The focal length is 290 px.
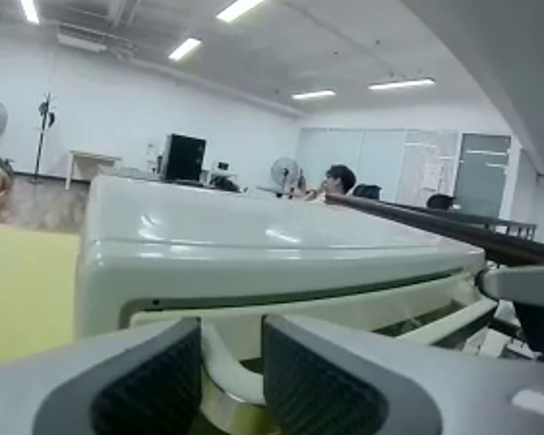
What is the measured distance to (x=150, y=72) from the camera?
16.468 feet

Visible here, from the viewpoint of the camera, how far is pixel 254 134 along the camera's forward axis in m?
5.930

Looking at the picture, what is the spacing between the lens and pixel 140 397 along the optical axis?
0.230 feet

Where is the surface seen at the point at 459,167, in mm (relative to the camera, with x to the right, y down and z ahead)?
(3243, -776, 4610)

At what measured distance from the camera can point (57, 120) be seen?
421.2cm

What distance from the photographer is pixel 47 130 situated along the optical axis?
4.140m

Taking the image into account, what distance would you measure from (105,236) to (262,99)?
20.749 feet

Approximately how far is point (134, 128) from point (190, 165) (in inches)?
117.06

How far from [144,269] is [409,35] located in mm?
4924

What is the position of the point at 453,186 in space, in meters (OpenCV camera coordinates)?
(3.116, -0.453, 4.647)

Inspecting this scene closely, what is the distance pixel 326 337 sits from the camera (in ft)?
0.300

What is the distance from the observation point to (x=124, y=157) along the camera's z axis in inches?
197.97

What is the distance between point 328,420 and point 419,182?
18.591 feet

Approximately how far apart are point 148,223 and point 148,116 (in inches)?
229.94

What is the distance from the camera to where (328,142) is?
5.995 metres

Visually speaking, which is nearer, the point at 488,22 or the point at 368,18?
the point at 488,22

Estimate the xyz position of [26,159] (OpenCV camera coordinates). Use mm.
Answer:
(-4329, -916, 4014)

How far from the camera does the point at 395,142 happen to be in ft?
17.548

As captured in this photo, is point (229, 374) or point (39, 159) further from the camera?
point (39, 159)

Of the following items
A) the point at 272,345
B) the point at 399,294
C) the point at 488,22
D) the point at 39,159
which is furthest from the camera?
the point at 39,159

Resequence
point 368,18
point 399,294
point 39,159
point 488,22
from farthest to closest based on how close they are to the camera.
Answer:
point 39,159, point 368,18, point 488,22, point 399,294

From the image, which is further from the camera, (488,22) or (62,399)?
(488,22)

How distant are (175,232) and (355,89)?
6.317 m
